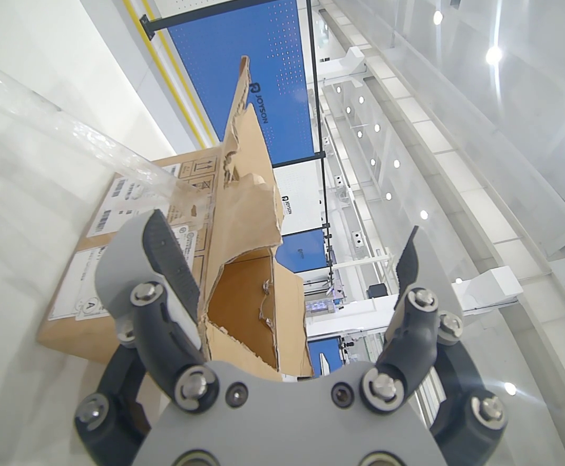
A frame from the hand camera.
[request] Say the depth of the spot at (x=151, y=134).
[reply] 46.0cm
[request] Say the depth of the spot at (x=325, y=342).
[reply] 613.3cm
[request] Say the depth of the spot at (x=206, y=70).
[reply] 191.8cm
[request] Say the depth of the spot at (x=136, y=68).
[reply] 147.0cm
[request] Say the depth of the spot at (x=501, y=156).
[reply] 455.1cm
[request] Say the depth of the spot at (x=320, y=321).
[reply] 612.8cm
